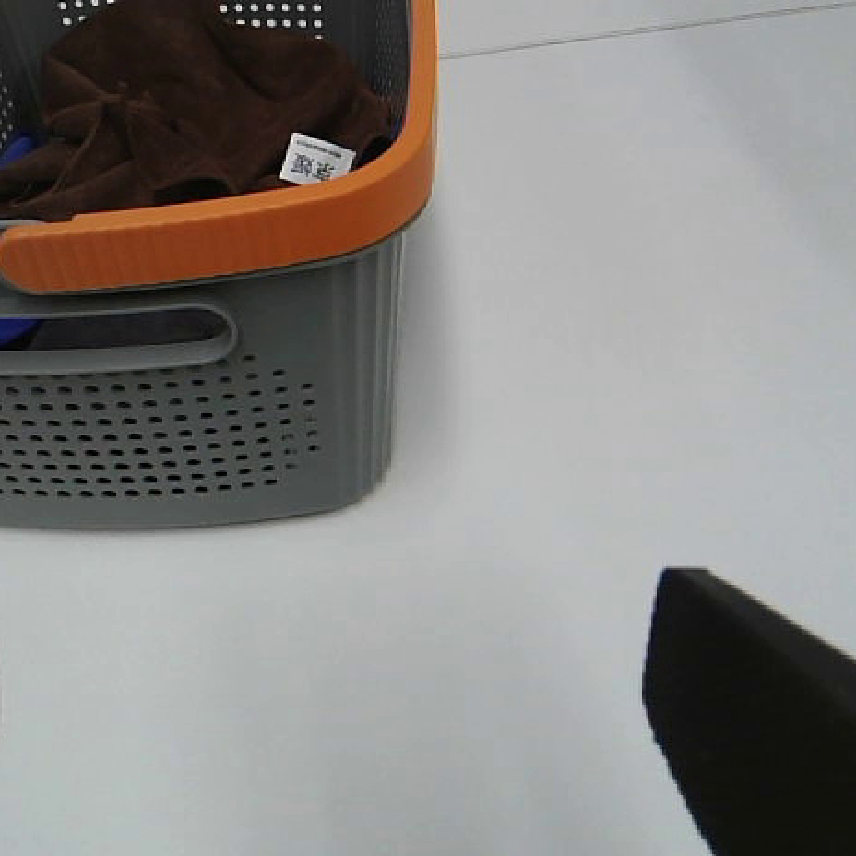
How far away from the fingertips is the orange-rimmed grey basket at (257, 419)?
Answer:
Estimated at 251 millimetres.
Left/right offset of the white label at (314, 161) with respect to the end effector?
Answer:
That's 6 millimetres right.
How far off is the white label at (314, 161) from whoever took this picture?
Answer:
It's roughly 482 millimetres from the lens.
